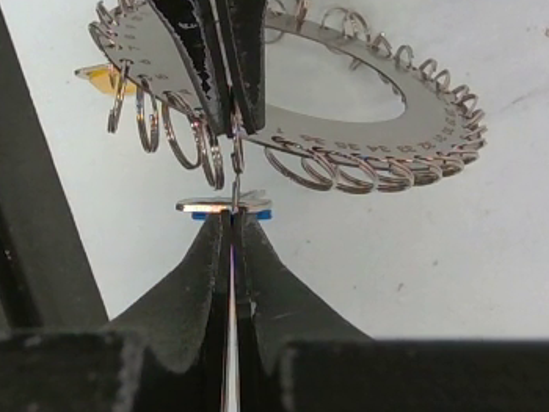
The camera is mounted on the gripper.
(1) Find the real distance, not the image one, between point (341, 231) and point (515, 61). Answer in millimetres.
Solution: approximately 120 mm
(2) How much distance lies between point (499, 240) and point (185, 350), point to point, in millimetres?
Solution: approximately 265 mm
(3) Camera-wise, point (134, 119) or point (185, 350), which is closer?
Solution: point (185, 350)
(4) Point (414, 93) is how far from the camera, in millimetres?
Solution: approximately 288 mm
(5) What distance is point (499, 240) from the camera at, in millimetres?
Solution: approximately 308 mm
(6) Estimate how far from the lens point (405, 65) is. Answer in millimetres.
Solution: approximately 293 mm
